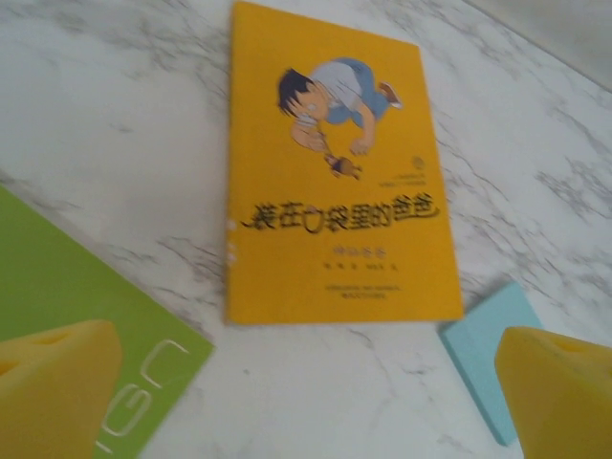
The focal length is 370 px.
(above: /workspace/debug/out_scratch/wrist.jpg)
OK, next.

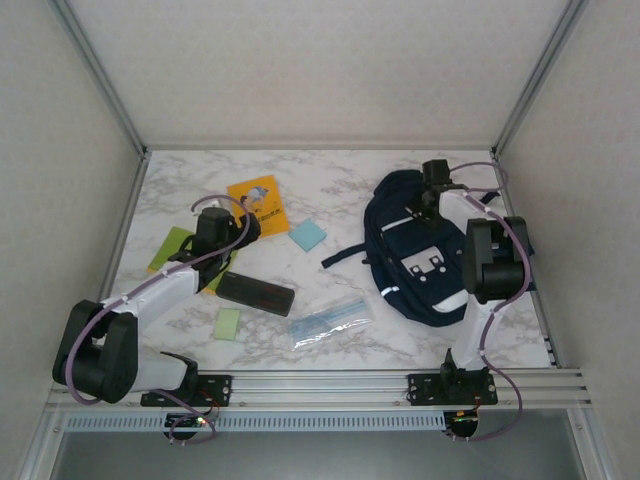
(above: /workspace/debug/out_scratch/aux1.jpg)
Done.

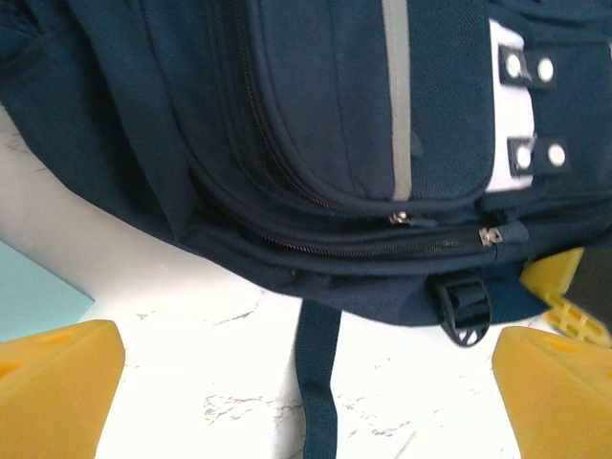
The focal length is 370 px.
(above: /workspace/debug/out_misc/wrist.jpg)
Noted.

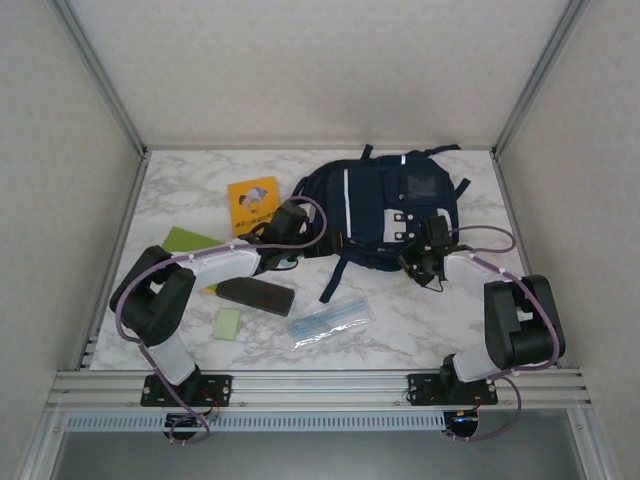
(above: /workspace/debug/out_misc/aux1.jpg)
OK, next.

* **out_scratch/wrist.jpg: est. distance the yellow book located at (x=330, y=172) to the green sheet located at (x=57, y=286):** 153 mm
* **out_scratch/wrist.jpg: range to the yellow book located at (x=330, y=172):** 227 mm
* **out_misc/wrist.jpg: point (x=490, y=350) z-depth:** 257 mm
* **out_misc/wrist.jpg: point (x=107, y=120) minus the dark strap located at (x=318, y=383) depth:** -56 mm
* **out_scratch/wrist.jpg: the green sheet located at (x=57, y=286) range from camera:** 165 mm
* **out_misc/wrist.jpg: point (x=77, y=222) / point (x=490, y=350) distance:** 260 mm
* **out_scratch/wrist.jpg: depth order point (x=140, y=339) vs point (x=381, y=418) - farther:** point (x=381, y=418)
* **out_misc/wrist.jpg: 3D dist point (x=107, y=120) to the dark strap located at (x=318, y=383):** 145 mm
